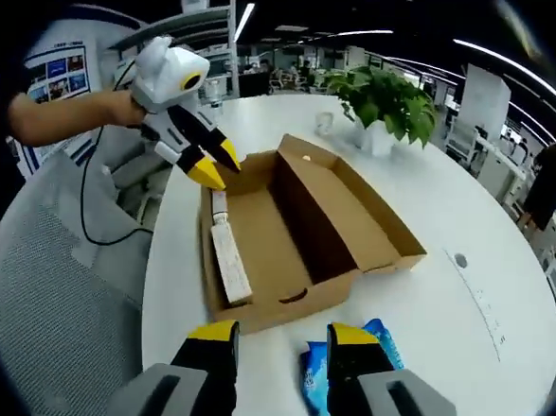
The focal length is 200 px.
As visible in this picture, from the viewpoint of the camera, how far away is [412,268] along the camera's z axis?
0.281 meters

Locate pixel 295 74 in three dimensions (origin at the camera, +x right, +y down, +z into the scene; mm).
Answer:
(492, -3940, 4878)

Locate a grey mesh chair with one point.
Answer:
[56,299]

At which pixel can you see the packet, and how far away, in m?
(316, 376), 0.151 m

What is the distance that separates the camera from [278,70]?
4.850 metres

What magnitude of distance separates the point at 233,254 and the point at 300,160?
0.257m

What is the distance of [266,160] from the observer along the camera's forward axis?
400 millimetres

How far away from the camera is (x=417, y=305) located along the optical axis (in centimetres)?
22.8

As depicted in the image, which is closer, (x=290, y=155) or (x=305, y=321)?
(x=305, y=321)

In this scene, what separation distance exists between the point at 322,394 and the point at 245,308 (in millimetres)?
129

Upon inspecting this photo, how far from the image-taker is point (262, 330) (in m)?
0.218

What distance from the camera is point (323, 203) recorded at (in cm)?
27.9

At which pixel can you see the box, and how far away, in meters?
(293, 223), 0.356 meters

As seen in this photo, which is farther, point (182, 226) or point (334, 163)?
point (334, 163)

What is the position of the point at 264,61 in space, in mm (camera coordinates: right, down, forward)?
(-421, -4518, 4927)

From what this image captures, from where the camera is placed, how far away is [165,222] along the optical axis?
37.5cm

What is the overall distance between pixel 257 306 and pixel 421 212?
43.9cm

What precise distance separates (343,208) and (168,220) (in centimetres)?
34.7

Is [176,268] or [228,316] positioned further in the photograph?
[176,268]

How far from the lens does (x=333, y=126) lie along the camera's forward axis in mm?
814
